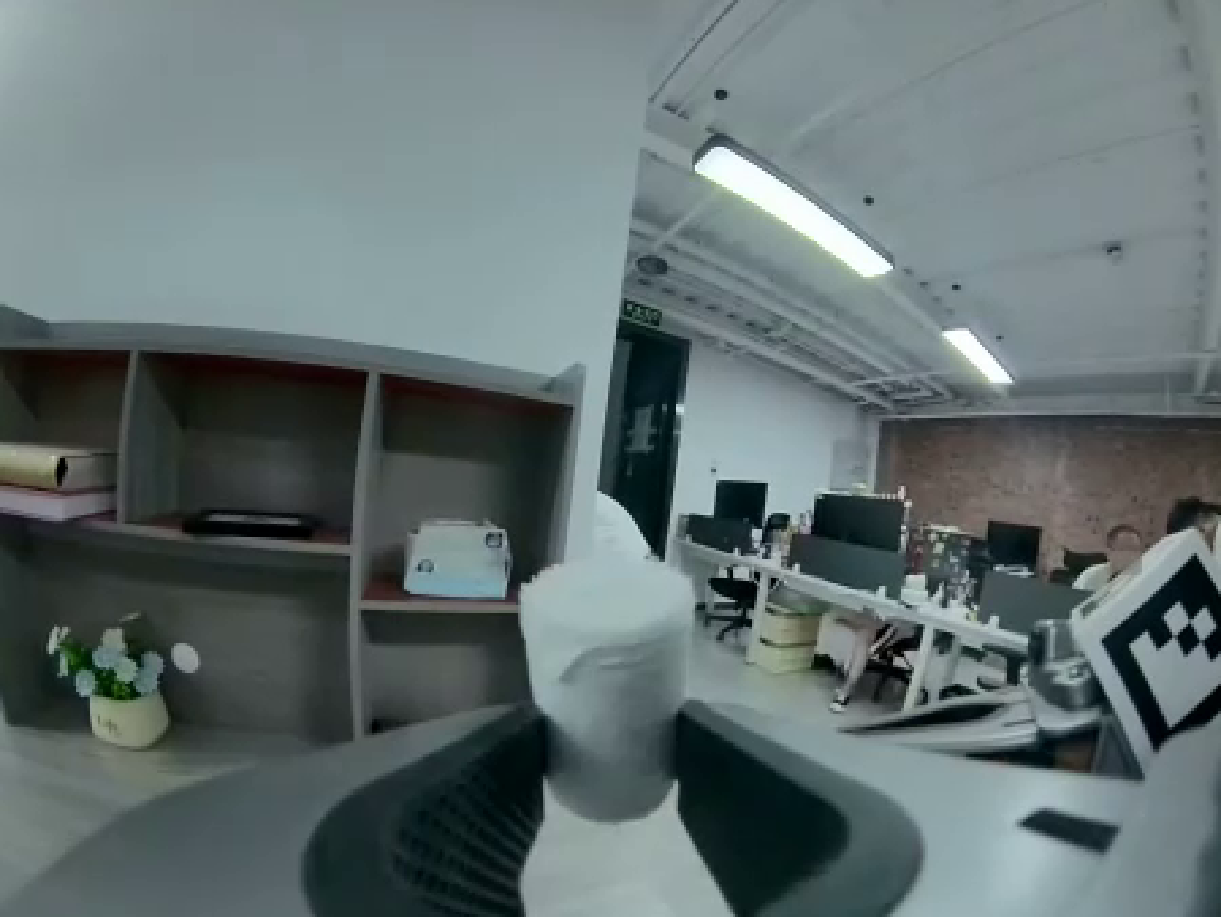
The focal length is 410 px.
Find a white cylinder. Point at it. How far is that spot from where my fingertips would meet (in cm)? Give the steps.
Where the fingertips would meet: pixel (629, 699), depth ≈ 11.0 cm
White cylinder: pixel (606, 625), depth ≈ 8.6 cm
Forward = object depth - fingertip depth = 8.6 - 11.0 = -2.4 cm
Right of the fingertips ≈ -0.7 cm
Down from the fingertips ≈ -2.9 cm
Straight-line distance = √(forward² + right² + down²) = √((-2.4)² + (-0.7)² + (-2.9)²) = 3.8 cm
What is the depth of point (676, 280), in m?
3.002
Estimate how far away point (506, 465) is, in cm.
62.0
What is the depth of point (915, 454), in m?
4.350
